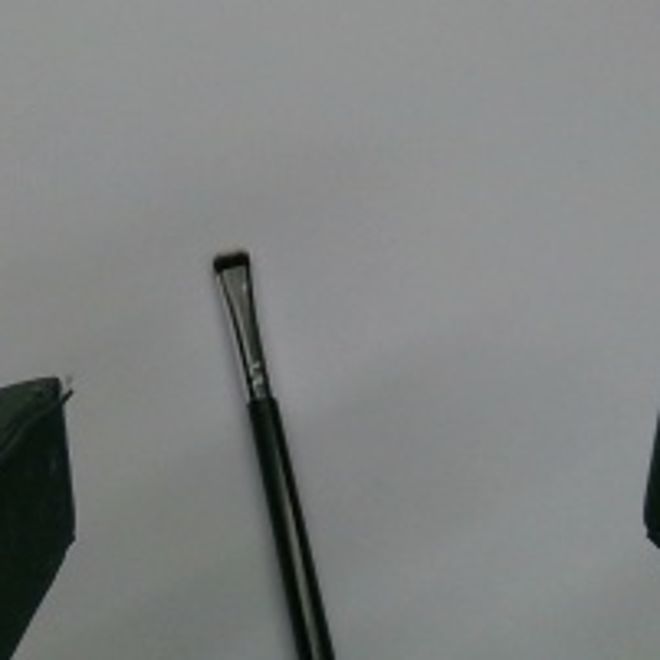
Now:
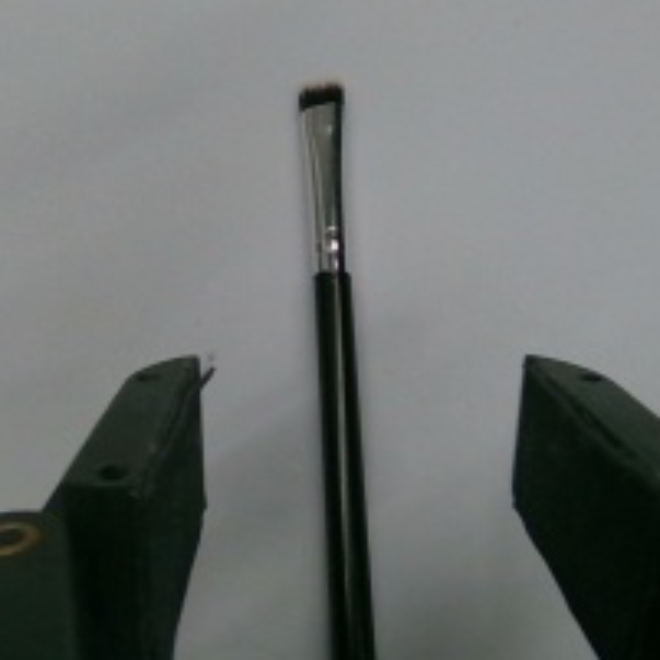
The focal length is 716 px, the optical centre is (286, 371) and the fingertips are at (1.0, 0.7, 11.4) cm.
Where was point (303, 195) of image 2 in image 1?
[227, 340]
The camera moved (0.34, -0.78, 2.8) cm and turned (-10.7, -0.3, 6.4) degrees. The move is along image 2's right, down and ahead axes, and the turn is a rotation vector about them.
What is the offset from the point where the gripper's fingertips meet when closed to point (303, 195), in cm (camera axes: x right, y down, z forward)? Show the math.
Same point in image 1: (227, 340)
Lens distortion: too large to triangulate
Depth by eye ≈ 15.2 cm
Right of the camera = (x - centre x) · depth / focal length = (303 - 286) · 15.2 / 716 = 0.4 cm
Down from the camera = (y - centre y) · depth / focal length = (195 - 371) · 15.2 / 716 = -3.7 cm
Offset = (right, down, depth) - fingertips = (0.4, -3.7, 15.2) - (1.0, 0.7, 11.4) = (-0.6, -4.4, 3.8) cm
If I closed now, would that point be between the fingertips? no
